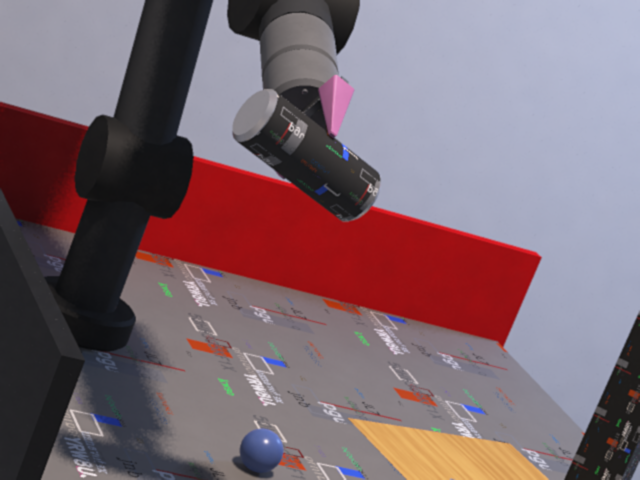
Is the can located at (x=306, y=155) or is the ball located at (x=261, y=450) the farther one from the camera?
ball
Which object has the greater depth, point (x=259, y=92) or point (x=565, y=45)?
point (x=565, y=45)
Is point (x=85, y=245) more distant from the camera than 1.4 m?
Yes
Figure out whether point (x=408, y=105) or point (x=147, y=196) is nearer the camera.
point (x=147, y=196)
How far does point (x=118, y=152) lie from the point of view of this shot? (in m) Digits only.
1.99
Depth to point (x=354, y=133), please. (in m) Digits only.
4.55
